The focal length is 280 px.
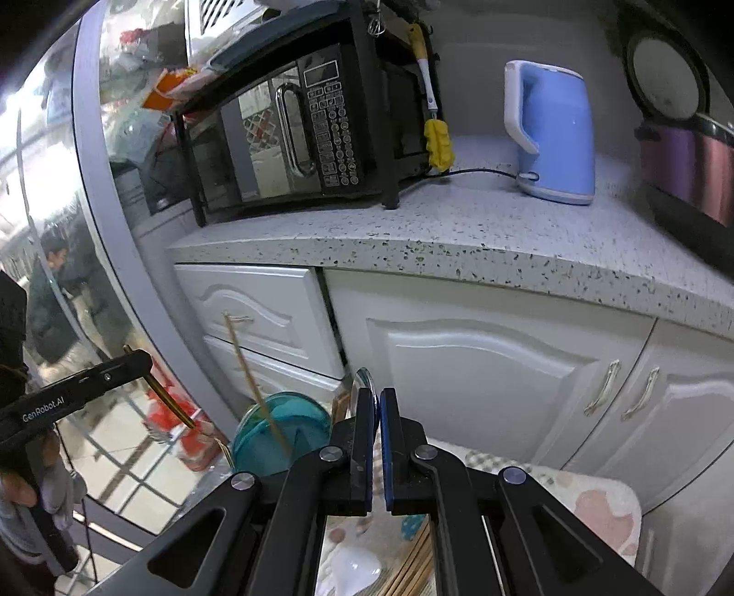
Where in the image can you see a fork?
(177, 408)

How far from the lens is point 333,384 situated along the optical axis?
49.3 cm

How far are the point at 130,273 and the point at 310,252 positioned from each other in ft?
1.669

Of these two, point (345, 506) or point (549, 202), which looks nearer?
point (345, 506)

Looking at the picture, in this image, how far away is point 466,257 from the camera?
0.838 ft

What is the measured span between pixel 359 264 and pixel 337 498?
0.914ft

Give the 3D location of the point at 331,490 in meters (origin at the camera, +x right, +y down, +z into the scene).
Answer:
(-0.011, 0.047, 0.070)

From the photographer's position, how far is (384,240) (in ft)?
0.940

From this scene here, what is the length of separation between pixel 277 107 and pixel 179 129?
36.9 centimetres

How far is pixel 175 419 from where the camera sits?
2.707 feet

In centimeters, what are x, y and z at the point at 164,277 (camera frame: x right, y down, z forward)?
(-53.1, -12.3, 58.2)

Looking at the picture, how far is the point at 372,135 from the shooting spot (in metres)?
0.313

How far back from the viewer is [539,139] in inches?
12.23

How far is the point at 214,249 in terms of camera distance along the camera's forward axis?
0.435 m

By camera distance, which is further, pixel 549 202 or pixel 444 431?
pixel 444 431

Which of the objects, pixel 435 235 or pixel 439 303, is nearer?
pixel 435 235

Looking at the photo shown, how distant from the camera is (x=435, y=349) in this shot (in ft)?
1.233

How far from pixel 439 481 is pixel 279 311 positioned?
42.0 centimetres
